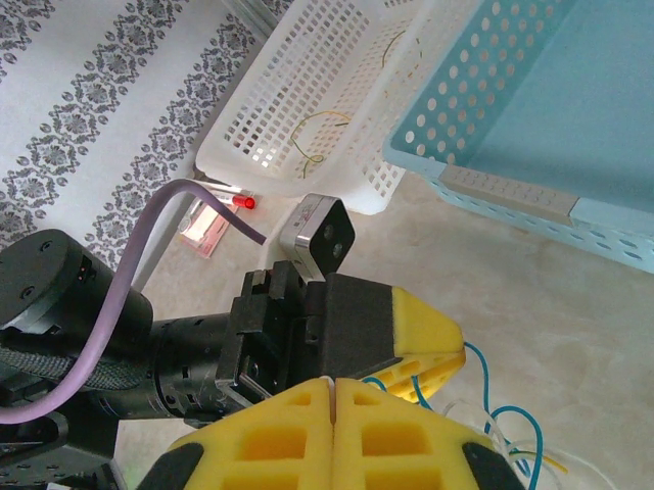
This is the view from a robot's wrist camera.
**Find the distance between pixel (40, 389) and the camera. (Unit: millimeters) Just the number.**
192

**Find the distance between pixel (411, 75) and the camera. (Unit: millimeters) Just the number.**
310

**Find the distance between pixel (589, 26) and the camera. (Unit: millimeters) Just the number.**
319

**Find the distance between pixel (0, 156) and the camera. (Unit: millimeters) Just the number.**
577

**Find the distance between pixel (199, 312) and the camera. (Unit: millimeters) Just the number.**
516

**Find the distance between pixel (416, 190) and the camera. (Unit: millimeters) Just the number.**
366

